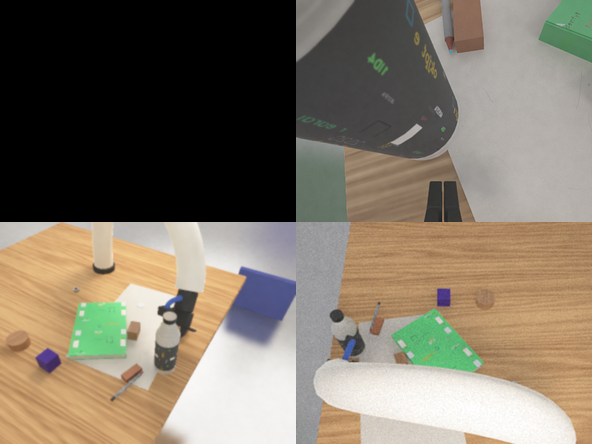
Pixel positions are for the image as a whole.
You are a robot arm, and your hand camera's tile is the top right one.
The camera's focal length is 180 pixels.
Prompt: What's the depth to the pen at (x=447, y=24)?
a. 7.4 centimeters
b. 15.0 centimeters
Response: b

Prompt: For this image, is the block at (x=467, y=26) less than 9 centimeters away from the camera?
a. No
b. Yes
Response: a

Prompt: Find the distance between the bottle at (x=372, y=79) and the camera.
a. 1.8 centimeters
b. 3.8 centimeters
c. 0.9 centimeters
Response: b

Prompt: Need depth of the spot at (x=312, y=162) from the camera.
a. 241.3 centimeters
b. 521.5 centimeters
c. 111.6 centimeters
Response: c

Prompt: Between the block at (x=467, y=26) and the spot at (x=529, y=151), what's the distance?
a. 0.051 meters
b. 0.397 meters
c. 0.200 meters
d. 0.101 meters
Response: d

